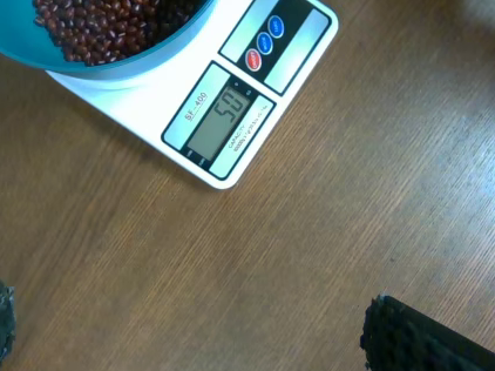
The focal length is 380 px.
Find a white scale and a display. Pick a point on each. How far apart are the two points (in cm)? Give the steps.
White scale: at (203, 106), depth ≈ 27.1 cm
Display: at (226, 112), depth ≈ 27.1 cm
Difference in the image plane ≈ 1.7 cm
Depth difference = 27.1 - 27.1 = 0.0 cm
Total distance = √(difference in the image plane² + depth difference²) = √(1.7² + 0.0²) = 1.7 cm
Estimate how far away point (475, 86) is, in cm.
27.5
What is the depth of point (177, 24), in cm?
25.2
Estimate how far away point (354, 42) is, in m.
0.285
